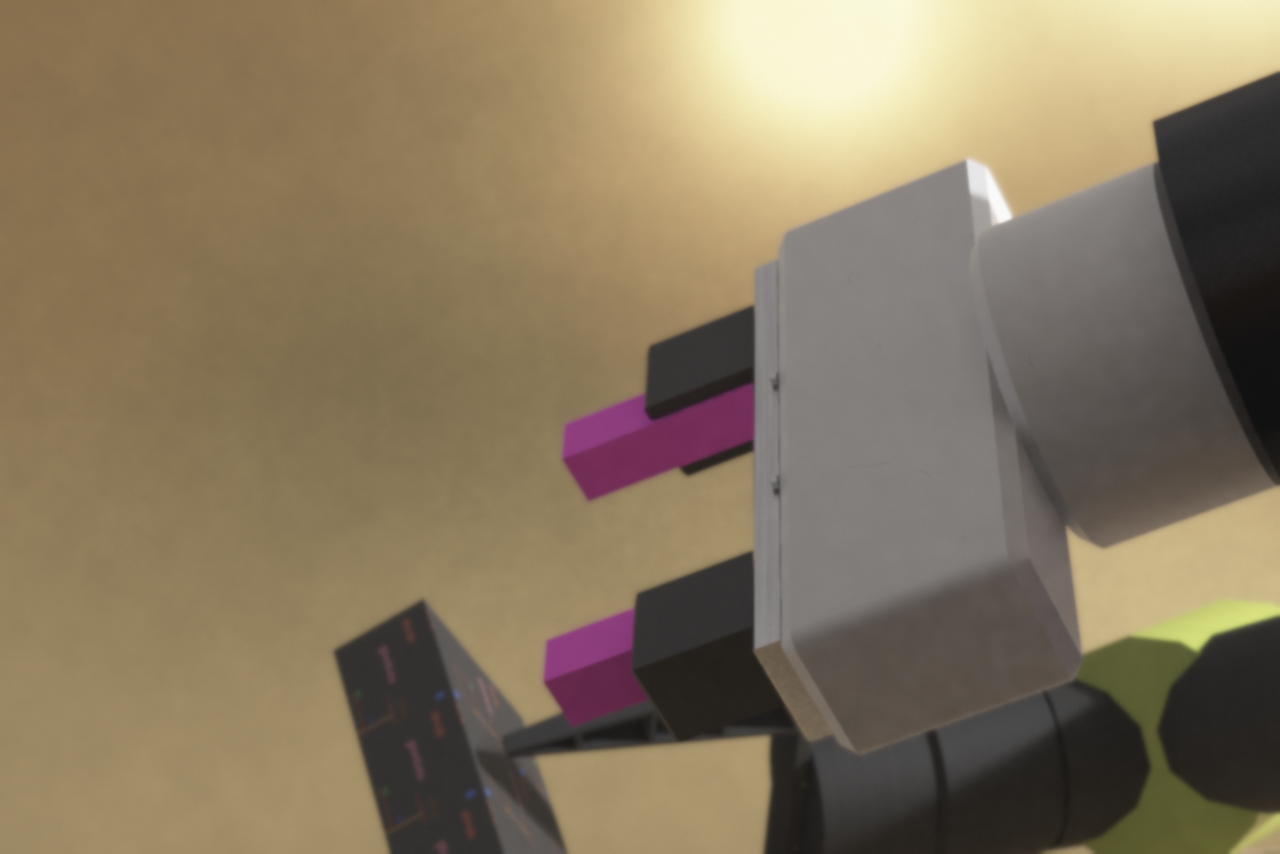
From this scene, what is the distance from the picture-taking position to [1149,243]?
575 mm

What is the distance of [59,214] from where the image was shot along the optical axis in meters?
3.917

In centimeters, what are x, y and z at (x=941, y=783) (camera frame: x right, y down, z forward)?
(11.4, 13.5, 122.8)

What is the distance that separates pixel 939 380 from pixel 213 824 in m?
3.494

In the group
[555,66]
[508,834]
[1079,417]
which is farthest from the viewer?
[555,66]

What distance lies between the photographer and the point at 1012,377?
0.579 metres

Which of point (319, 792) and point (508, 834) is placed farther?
point (319, 792)

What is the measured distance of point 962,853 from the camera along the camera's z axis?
124.2 cm

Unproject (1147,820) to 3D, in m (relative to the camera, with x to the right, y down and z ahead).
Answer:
(0.196, 0.152, 1.249)

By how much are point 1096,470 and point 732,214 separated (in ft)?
11.155

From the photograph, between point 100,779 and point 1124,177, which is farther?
point 100,779

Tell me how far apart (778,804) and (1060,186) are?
110.82 inches

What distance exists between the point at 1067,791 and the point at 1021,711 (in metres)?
0.035

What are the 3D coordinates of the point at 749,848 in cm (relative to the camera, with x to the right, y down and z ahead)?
(13.7, 52.8, 405.5)

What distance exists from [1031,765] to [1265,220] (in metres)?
0.696

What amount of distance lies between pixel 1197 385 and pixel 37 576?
3.497 m

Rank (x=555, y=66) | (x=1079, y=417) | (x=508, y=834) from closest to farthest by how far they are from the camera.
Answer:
(x=1079, y=417), (x=508, y=834), (x=555, y=66)

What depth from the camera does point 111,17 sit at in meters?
3.896

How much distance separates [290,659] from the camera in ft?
13.099

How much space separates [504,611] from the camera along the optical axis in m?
4.003

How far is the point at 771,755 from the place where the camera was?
127.6cm

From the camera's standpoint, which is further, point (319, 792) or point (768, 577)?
point (319, 792)

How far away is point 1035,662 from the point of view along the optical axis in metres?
0.560
